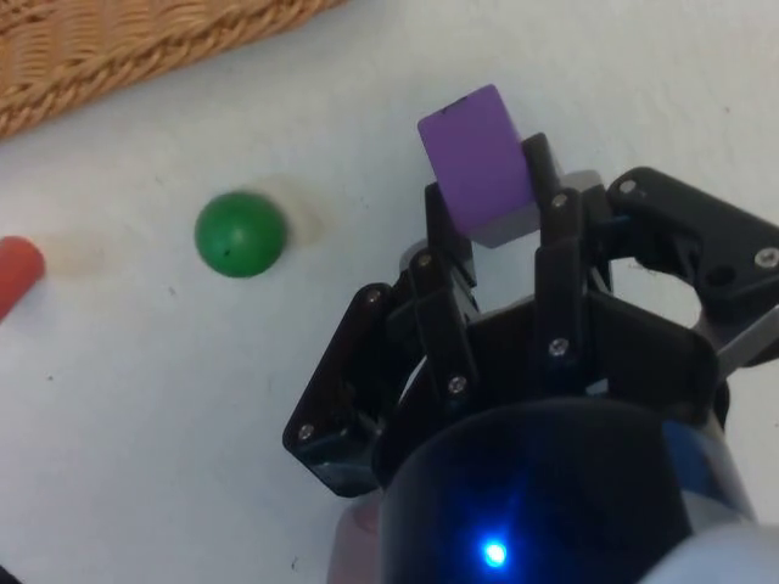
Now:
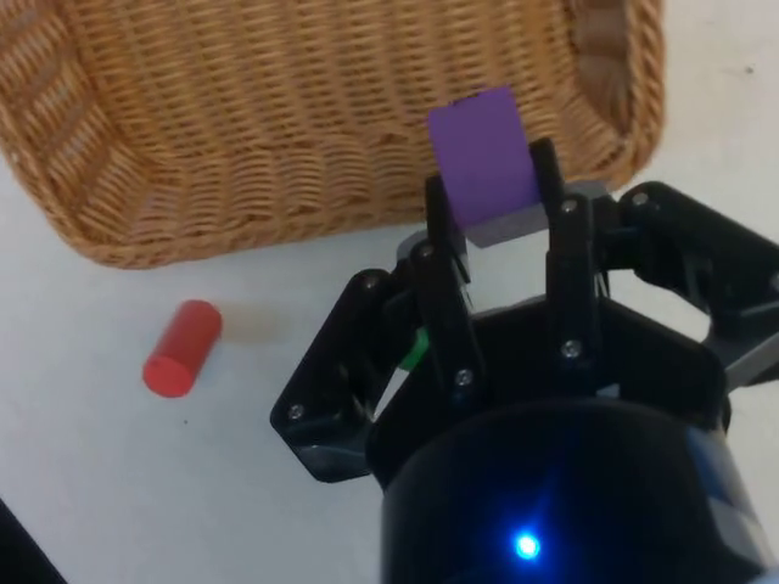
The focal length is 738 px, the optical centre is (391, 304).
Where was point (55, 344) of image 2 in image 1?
out of view
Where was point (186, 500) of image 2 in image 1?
[82, 469]
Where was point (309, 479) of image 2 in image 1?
[198, 430]
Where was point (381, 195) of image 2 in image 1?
[109, 66]
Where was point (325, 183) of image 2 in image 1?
[58, 67]
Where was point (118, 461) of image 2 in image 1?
[0, 436]
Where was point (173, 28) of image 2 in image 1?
out of view
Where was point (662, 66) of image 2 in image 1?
out of view
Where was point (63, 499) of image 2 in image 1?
out of view
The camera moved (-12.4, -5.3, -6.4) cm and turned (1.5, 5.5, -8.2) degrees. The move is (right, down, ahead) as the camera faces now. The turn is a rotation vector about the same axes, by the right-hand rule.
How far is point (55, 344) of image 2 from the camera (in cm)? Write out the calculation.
Same point in image 1: out of view, so can't triangulate
Depth ≈ 48.5 cm
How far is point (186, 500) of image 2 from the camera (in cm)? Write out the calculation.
Same point in image 1: (82, 469)
Lens distortion: small
With the camera's turn undone = (82, 469) rotated by (-1.5, -5.5, 8.2) degrees = (-30, 444)
Shift in x = -30 − 186 = -216 px
Pixels from centre = -30 − 391 = -421 px
Depth = (focal length × move right − pixels from centre × move ahead) ÷ shift = (738 × (-12.4) − (-421) × (-6.4)) ÷ (-216) = (-9151.2 − 2694.4) ÷ (-216) = -11845.6 ÷ (-216) = 54.8 cm
